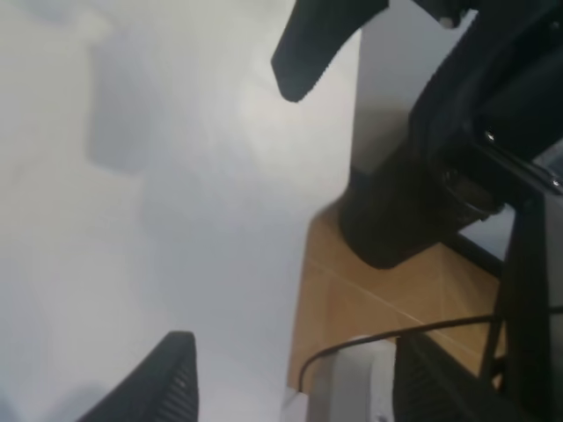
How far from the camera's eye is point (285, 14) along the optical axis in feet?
1.30

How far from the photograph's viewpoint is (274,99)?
1.137 ft
